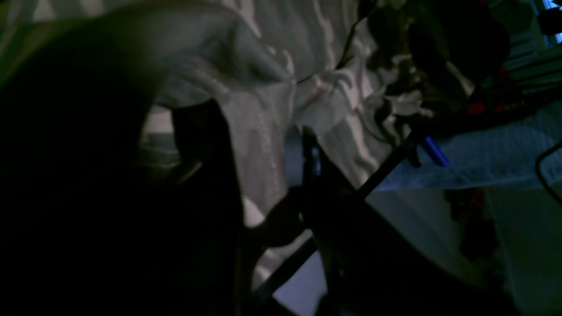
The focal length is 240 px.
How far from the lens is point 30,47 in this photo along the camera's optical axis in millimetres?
105

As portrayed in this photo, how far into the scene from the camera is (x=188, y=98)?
138 mm

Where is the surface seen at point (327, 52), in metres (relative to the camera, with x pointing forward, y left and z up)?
(0.210, -0.037, 0.095)

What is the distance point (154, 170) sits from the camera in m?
0.128

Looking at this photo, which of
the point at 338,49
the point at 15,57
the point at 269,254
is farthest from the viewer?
the point at 338,49

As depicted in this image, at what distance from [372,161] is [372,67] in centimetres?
9.1

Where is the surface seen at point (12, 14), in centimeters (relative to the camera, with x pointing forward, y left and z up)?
(10.1, 12.1, 6.4)

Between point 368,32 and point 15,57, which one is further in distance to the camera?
point 368,32

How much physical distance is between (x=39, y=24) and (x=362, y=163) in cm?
22.1

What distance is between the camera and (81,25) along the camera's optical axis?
0.377 feet

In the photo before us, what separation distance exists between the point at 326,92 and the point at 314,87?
1.1 centimetres

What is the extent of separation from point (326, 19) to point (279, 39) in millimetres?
61

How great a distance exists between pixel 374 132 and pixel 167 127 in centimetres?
17.6

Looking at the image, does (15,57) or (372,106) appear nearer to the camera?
(15,57)

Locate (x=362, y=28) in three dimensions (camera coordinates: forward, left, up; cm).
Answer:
(23.4, -7.5, 13.0)

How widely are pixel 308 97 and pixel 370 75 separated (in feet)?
0.268

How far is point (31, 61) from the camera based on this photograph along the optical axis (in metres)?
0.106

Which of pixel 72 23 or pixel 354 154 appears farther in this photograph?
pixel 354 154

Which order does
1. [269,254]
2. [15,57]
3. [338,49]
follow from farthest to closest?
1. [338,49]
2. [269,254]
3. [15,57]

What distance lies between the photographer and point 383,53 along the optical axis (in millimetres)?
242

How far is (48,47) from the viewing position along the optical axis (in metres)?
0.109

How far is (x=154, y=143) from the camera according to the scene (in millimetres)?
129

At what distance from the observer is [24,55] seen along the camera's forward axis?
10.4 centimetres
